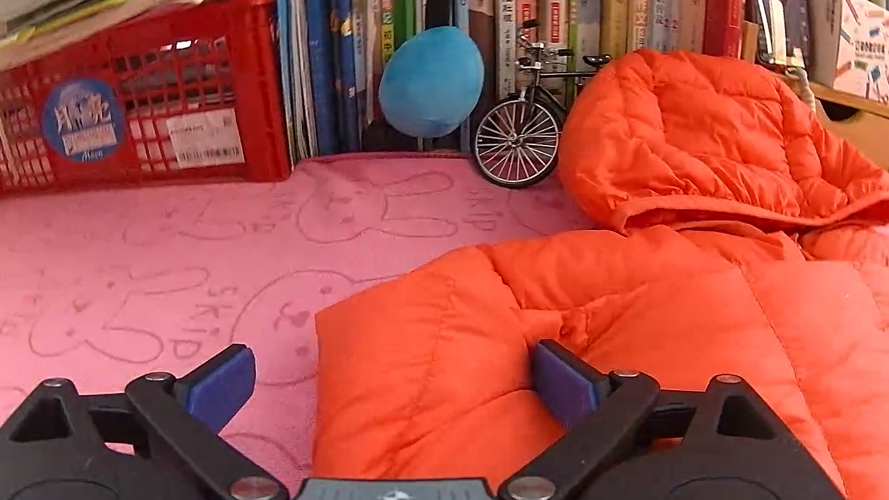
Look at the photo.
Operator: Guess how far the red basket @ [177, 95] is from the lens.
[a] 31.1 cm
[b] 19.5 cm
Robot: [a]
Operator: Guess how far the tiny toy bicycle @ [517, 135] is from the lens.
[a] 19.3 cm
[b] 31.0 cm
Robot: [b]
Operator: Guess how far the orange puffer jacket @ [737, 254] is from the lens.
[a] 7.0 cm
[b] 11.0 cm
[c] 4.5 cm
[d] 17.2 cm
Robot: [d]
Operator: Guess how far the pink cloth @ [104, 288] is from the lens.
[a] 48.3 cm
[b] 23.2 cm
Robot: [b]
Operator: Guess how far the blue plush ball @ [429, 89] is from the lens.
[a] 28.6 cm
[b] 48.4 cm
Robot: [a]
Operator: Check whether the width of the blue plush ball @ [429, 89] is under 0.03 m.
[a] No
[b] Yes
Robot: [a]
